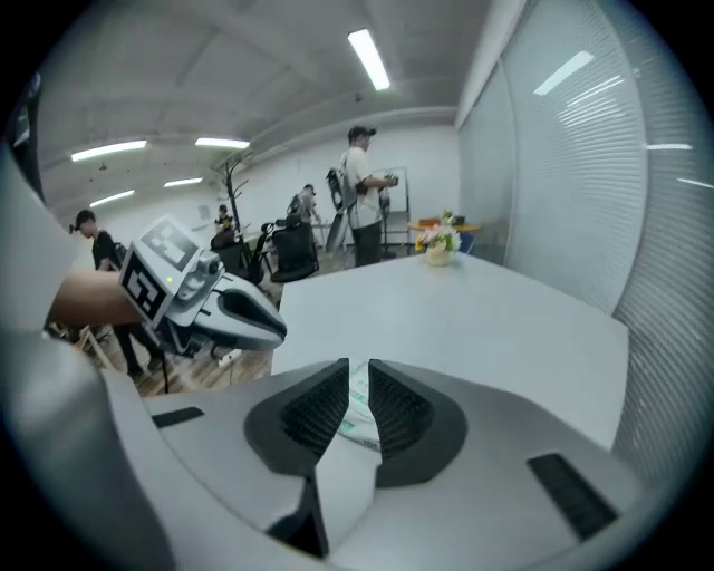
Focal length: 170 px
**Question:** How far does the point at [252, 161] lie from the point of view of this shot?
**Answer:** 425.5 centimetres

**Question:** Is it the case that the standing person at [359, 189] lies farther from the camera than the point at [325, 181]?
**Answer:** no

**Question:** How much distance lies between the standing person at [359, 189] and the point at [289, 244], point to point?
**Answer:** 131.4 centimetres

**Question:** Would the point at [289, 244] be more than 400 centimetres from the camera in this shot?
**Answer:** no

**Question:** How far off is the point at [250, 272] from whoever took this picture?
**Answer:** 202.6 centimetres

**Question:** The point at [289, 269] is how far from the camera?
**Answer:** 215.7 centimetres

